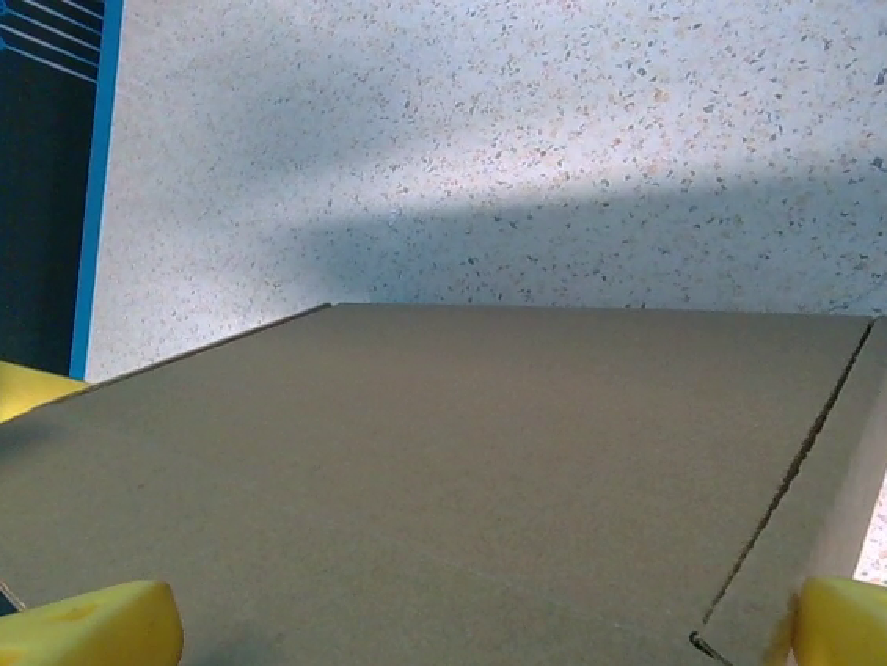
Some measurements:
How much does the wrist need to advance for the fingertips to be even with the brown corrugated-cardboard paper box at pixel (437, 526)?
Counting only the direction the gripper points, the brown corrugated-cardboard paper box at pixel (437, 526) is ahead of the jaw tips by 26 millimeters.

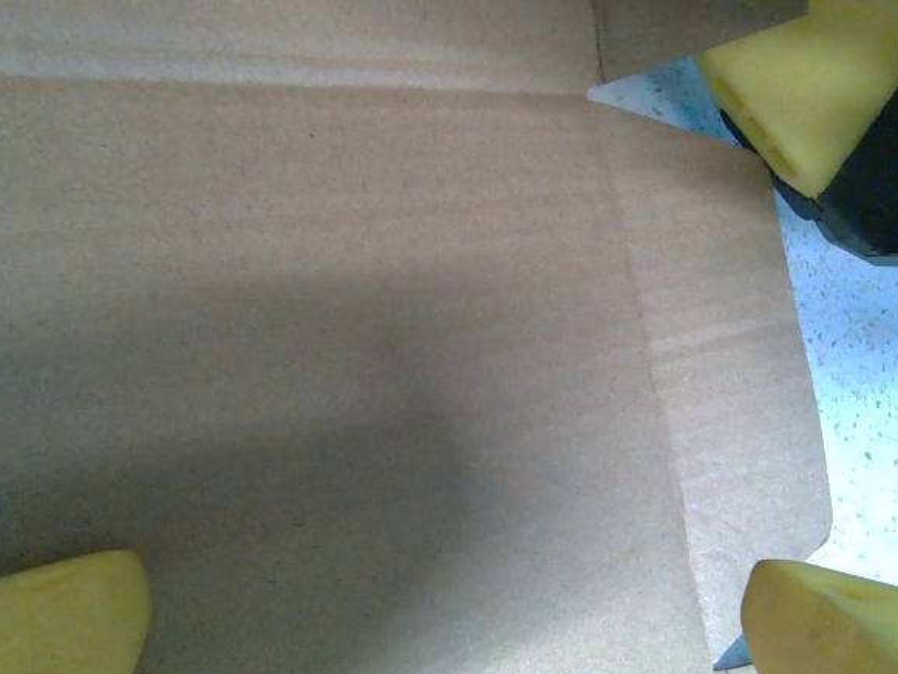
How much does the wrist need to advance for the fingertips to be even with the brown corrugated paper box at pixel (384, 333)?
Counting only the direction the gripper points, the brown corrugated paper box at pixel (384, 333) is ahead of the jaw tips by 48 millimeters.

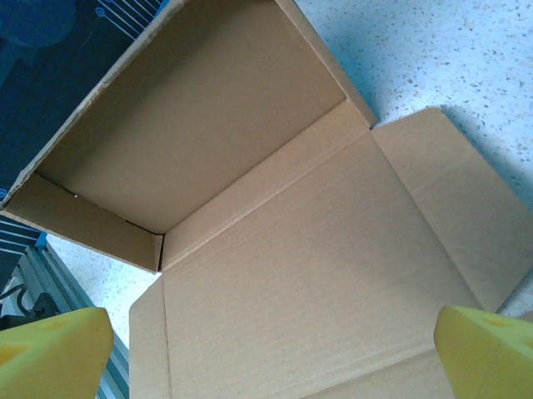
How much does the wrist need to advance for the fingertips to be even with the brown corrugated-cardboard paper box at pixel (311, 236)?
Counting only the direction the gripper points, the brown corrugated-cardboard paper box at pixel (311, 236) is ahead of the jaw tips by 162 millimeters.

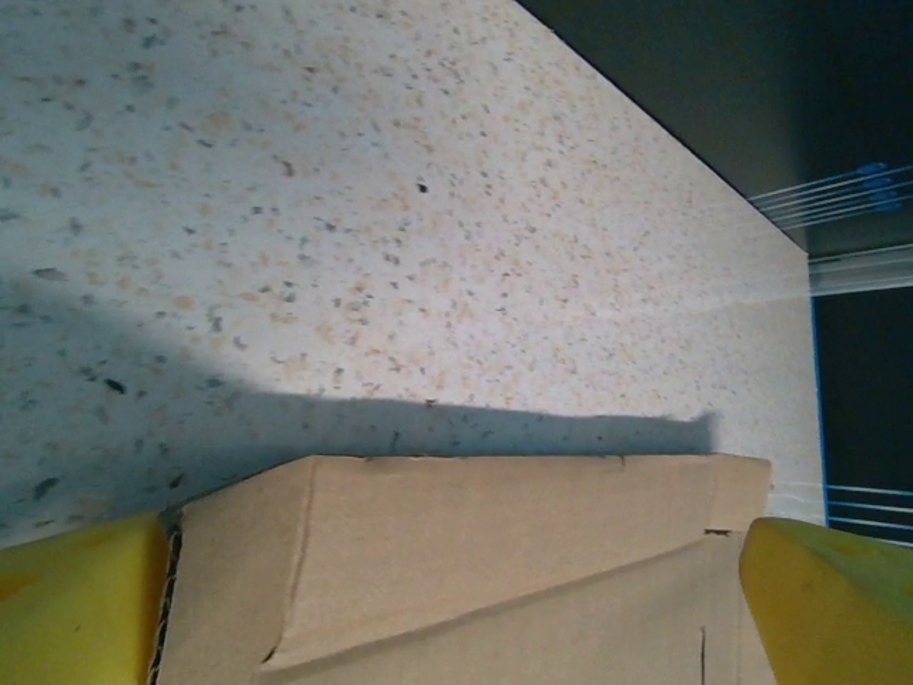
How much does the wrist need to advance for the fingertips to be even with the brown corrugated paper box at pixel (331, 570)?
Counting only the direction the gripper points, the brown corrugated paper box at pixel (331, 570) is ahead of the jaw tips by 26 millimeters.

